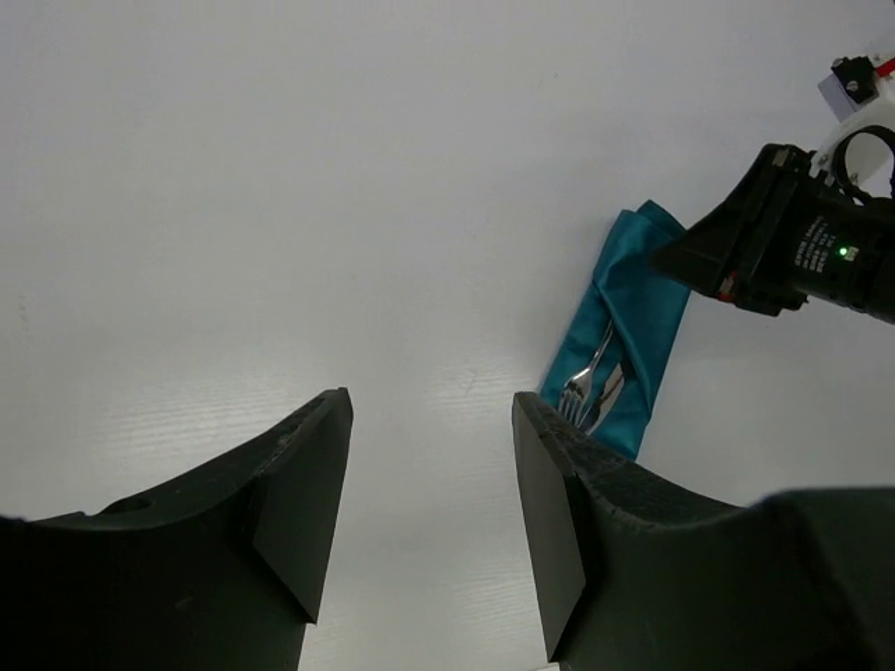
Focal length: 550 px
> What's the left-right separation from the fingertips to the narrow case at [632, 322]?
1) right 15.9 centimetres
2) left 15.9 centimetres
1
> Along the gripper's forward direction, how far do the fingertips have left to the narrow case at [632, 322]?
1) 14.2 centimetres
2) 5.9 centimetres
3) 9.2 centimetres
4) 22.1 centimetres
4
